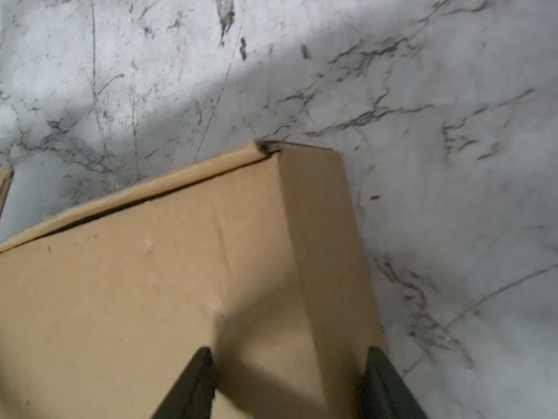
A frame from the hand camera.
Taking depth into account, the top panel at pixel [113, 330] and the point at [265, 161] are 3 in apart.
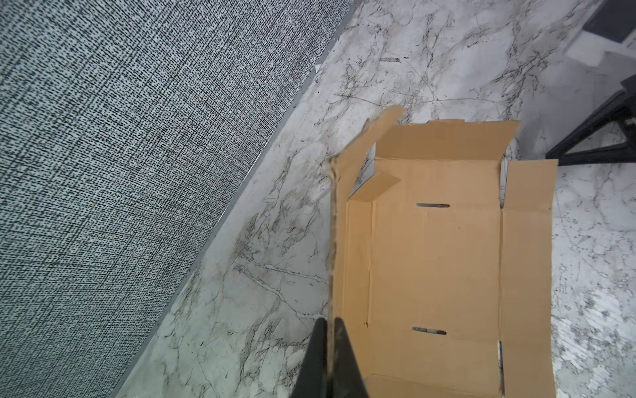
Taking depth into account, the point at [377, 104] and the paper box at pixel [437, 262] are 11 in apart.
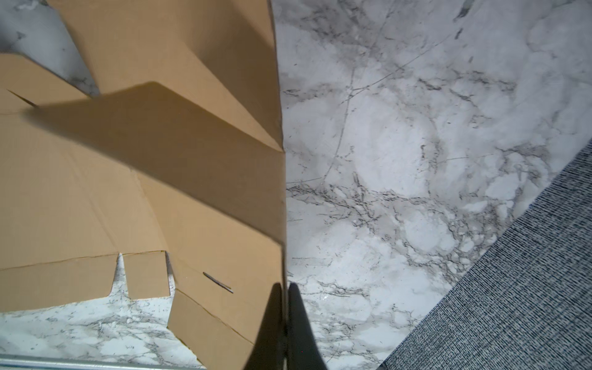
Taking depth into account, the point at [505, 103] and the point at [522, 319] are 13 in apart.
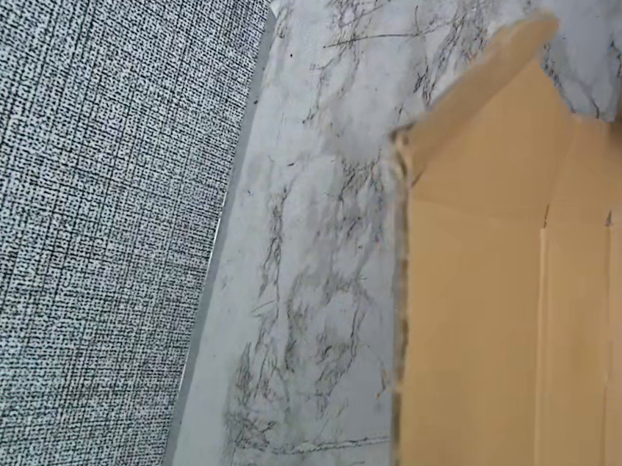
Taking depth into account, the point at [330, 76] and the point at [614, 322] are 12 in apart.
